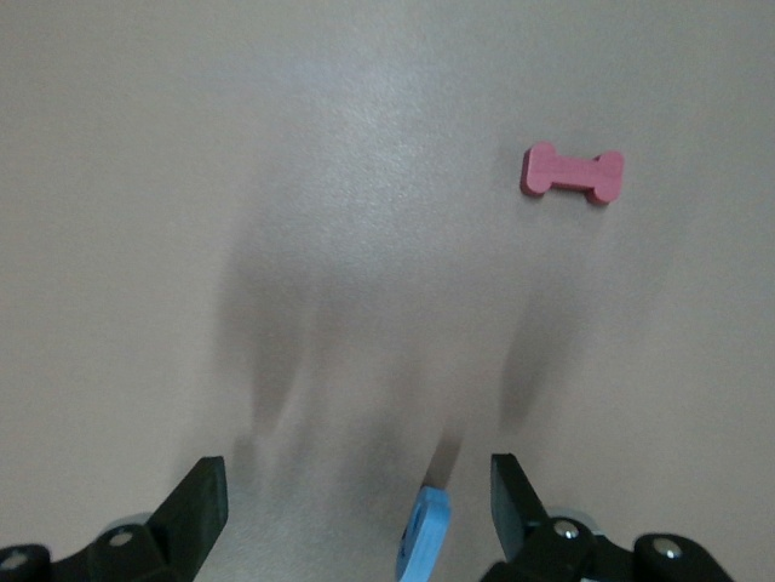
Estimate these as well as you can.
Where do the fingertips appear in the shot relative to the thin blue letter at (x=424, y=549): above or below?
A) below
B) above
B
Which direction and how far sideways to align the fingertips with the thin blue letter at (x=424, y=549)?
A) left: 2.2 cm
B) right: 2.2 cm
B
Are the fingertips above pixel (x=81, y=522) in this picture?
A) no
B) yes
B
